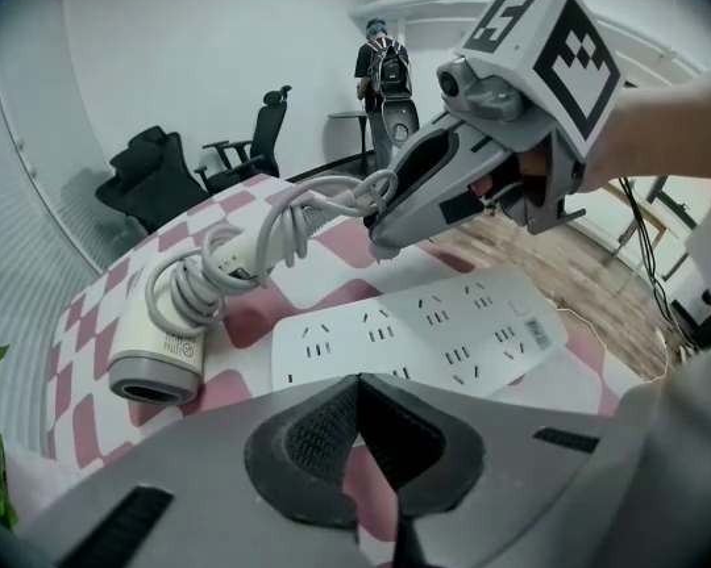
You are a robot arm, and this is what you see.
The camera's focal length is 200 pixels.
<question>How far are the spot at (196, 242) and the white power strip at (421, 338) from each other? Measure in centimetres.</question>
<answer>33.5</answer>
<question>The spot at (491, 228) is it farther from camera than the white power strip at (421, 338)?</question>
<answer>Yes</answer>
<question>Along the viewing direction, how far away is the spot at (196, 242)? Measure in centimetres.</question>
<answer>25.6</answer>
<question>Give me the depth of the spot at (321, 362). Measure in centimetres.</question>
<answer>11.9</answer>
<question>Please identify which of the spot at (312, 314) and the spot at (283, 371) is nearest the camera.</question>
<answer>spot at (283, 371)</answer>
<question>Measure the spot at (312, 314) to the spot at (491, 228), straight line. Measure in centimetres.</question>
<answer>186.2</answer>
